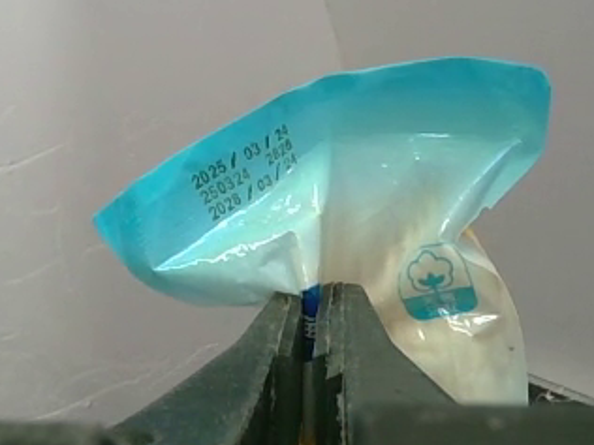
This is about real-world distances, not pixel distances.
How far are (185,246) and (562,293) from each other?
52.3 cm

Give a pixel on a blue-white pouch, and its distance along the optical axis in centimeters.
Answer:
[363,179], 13.4 centimeters

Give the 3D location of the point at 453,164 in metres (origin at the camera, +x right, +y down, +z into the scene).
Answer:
(0.029, -0.011, 0.133)

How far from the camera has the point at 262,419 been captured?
0.083 metres

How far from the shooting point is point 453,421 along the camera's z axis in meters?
0.034

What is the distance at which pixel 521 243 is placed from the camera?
609 millimetres

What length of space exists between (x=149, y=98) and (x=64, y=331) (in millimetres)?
191

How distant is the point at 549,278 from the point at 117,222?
1.739 ft

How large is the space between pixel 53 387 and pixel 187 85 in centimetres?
25.7

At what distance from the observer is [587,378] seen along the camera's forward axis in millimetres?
608

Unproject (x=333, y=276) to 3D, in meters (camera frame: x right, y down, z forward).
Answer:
(0.007, 0.010, 0.137)

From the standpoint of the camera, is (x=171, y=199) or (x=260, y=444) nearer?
(x=260, y=444)

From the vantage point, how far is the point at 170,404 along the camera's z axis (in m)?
0.085

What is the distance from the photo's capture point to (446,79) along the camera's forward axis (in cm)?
12.8

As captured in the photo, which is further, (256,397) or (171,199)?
(171,199)

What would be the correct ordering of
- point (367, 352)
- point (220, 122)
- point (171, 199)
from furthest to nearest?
point (220, 122) > point (171, 199) > point (367, 352)

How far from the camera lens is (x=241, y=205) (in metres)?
0.133

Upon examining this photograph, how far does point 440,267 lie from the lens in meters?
0.139
